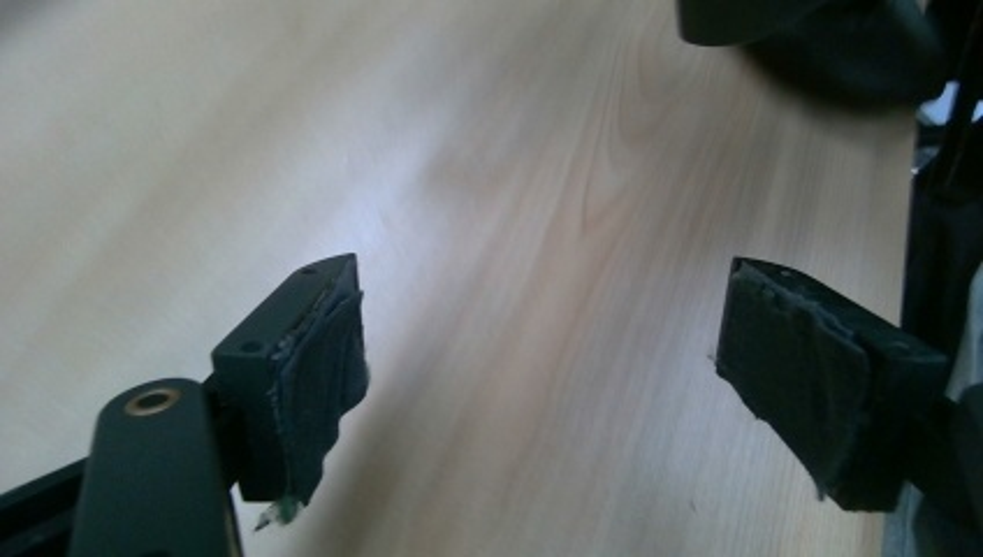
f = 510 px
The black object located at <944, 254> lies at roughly 21.2 centimeters from the camera.
